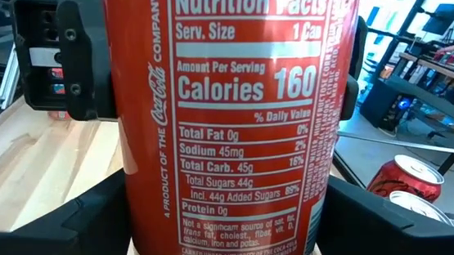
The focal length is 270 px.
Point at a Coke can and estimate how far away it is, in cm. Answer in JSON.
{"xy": [231, 55], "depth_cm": 5.3}
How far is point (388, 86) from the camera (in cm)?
321.0
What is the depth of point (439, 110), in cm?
283.3
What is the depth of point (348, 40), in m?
0.062
